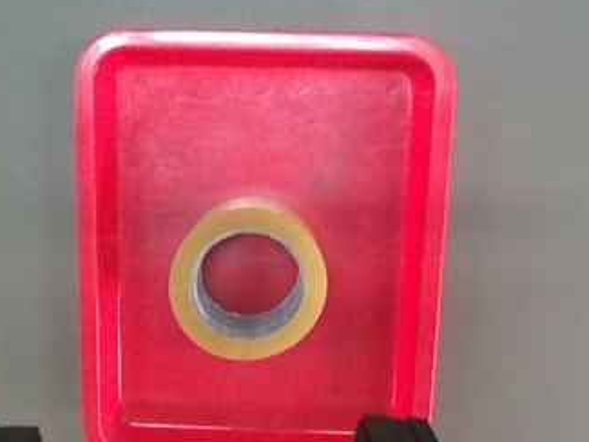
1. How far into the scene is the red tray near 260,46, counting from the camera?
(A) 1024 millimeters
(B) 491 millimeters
B
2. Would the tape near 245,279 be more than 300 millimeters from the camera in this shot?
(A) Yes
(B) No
A
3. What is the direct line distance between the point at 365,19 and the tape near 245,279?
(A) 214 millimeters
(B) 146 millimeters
A
